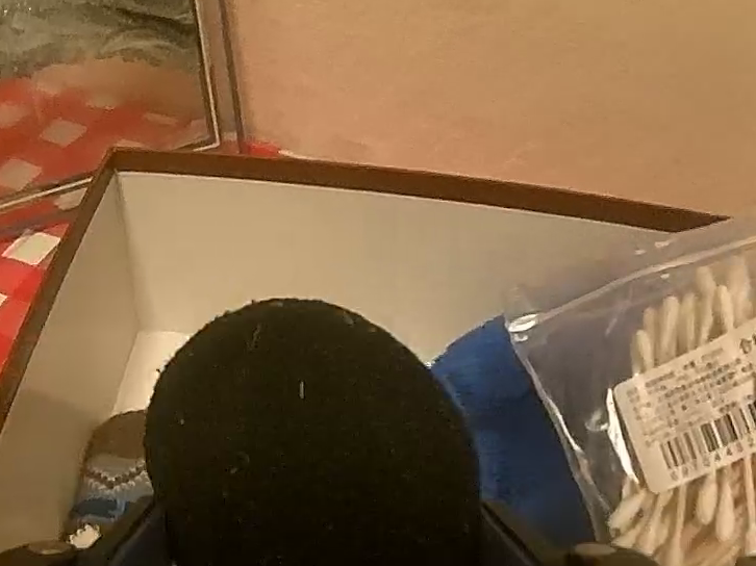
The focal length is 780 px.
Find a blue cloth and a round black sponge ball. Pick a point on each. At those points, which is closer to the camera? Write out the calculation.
Blue cloth: at (520, 453), depth ~ 30.4 cm
Round black sponge ball: at (311, 466), depth ~ 13.7 cm
Depths: 13.7 < 30.4
Closer: round black sponge ball
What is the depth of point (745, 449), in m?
0.164
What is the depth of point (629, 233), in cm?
32.3
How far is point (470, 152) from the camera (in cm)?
48.3
